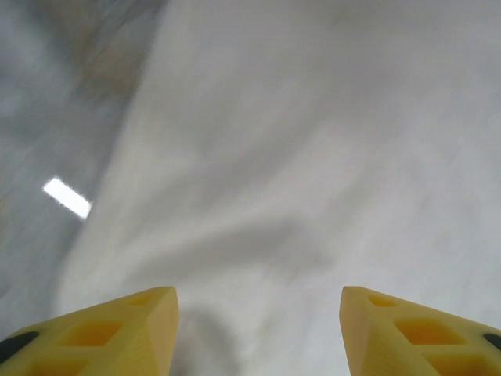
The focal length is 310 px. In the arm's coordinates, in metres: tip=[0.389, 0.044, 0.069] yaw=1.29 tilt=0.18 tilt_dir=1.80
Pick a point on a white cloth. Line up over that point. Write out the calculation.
White cloth: at (308, 152)
Going straight down, the gripper lands at: (240, 222)
Error right in the image ≈ 0.031 m
Error up in the image ≈ 0.033 m
Image right, in the arm's axes = (cos(yaw), sin(yaw)) = (cos(1.29), sin(1.29)) = (0.277, 0.961)
Image up, in the arm's axes = (-sin(yaw), cos(yaw)) = (-0.961, 0.277)
Move = error right · image right + error up · image up = 0.031 · (0.277, 0.961) + 0.033 · (-0.961, 0.277) = (-0.023, 0.039) m
Target = tip + move = (0.389, 0.044) + (-0.023, 0.039) = (0.366, 0.083) m
Distance to move = √((-0.023)² + 0.039²) = 0.045 m
Lined up before the move (within 0.02 m)? 0.045 ≥ 0.02, so no
